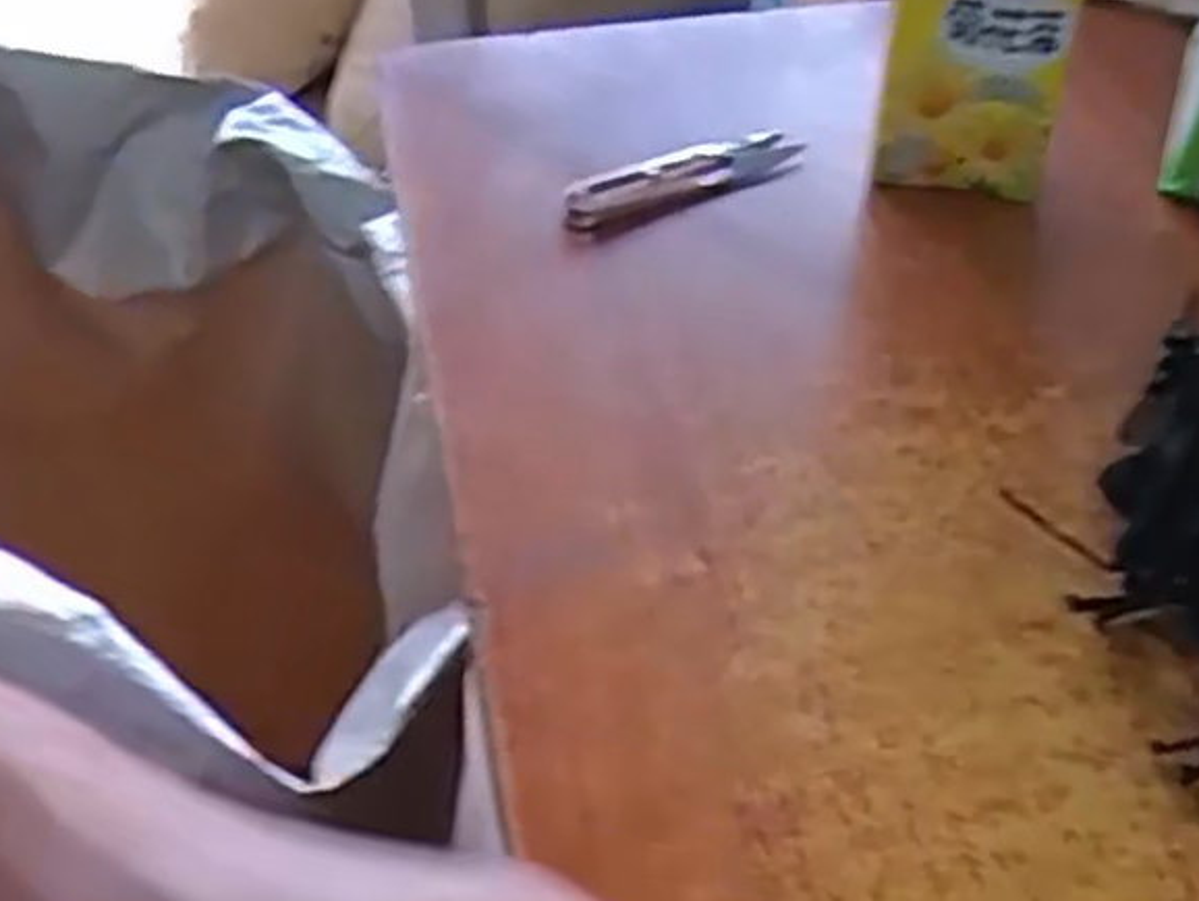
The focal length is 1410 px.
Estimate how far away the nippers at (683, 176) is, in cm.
54.7
